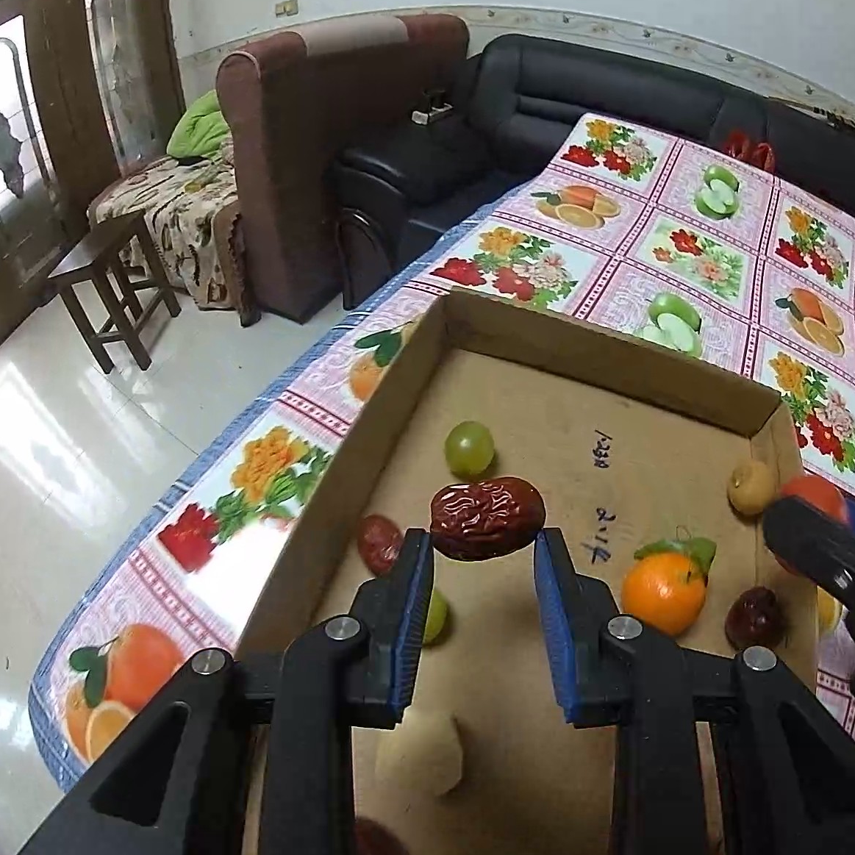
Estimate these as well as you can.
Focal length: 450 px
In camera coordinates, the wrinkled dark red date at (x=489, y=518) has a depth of 11.7 cm.
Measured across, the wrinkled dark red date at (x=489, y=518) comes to 2.1 cm.
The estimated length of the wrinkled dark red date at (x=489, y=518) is 3.2 cm.
